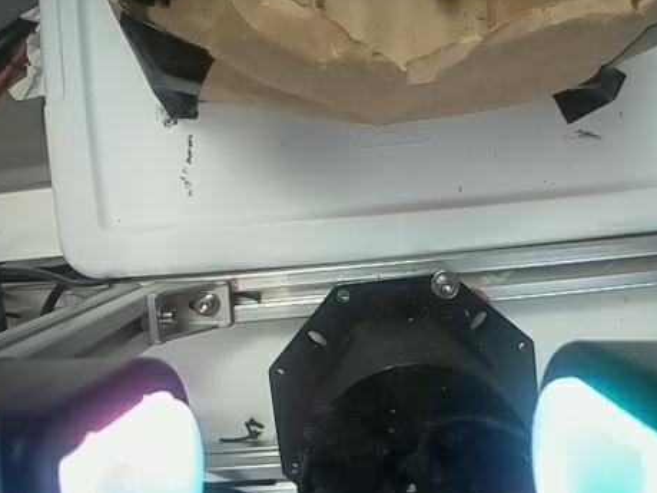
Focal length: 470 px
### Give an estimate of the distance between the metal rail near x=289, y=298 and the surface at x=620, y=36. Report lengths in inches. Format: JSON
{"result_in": 9.0}

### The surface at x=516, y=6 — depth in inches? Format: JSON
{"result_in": 10.0}

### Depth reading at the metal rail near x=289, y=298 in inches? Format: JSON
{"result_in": 12.2}

